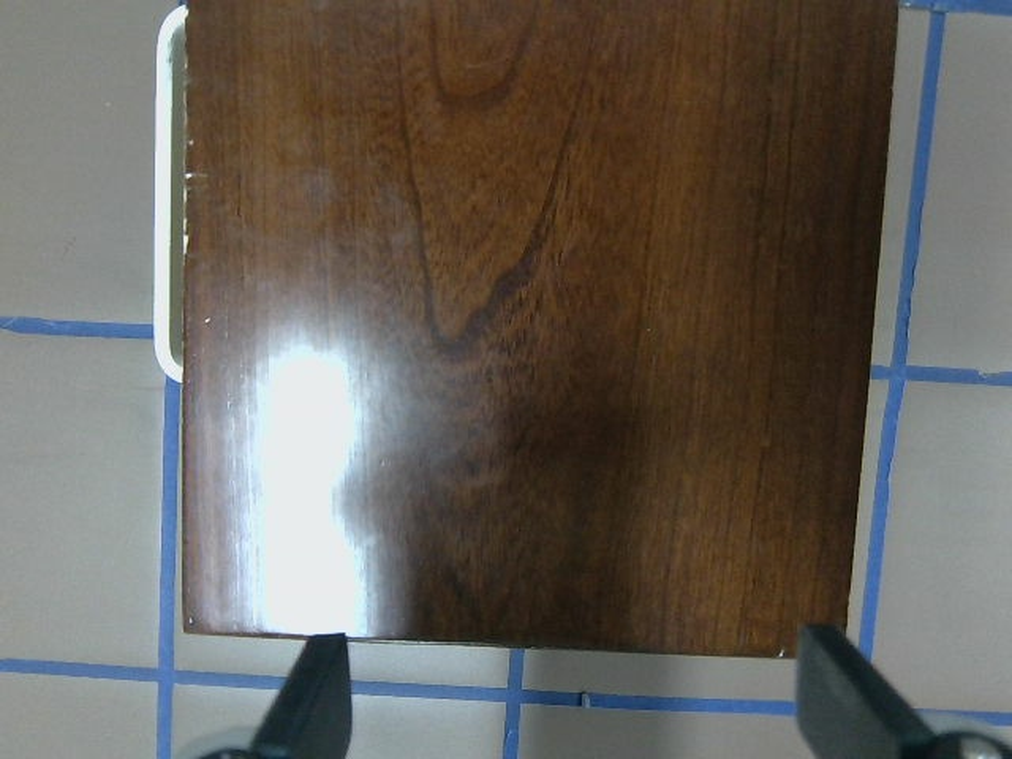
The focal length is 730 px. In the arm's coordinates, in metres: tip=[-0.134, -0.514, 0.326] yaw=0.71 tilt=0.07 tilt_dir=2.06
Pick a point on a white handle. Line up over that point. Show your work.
White handle: at (163, 324)
Spot straight below the gripper: (540, 516)
Offset right in the picture ~ -0.167 m
Offset up in the picture ~ 0.079 m
Picture right, in the arm's axes = (cos(yaw), sin(yaw)) = (cos(0.71), sin(0.71)) = (0.758, 0.652)
Picture up, in the arm's axes = (-sin(yaw), cos(yaw)) = (-0.652, 0.758)
Move = offset right * picture right + offset up * picture up = -0.167 * (0.758, 0.652) + 0.079 * (-0.652, 0.758) = (-0.178, -0.049) m
New position = tip + move = (-0.134, -0.514) + (-0.178, -0.049) = (-0.312, -0.563) m
Length of the move = sqrt((-0.178)**2 + (-0.049)**2) = 0.185 m
Lined up before the move (within 0.02 m)? 0.185 >= 0.02, so no
